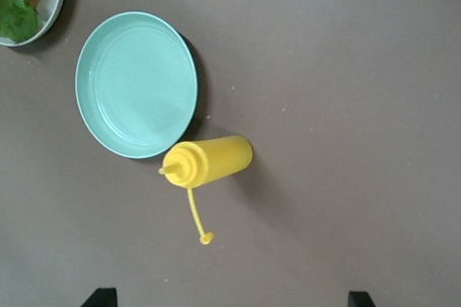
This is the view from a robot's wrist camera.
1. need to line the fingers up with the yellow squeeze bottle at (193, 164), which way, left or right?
left
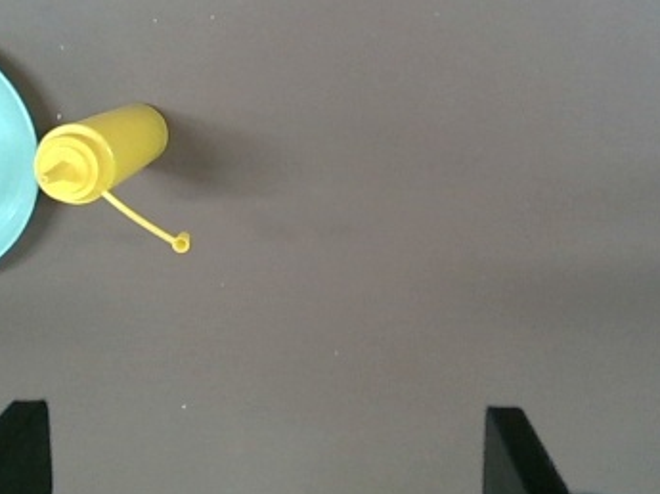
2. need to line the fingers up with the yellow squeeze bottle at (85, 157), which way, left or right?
left
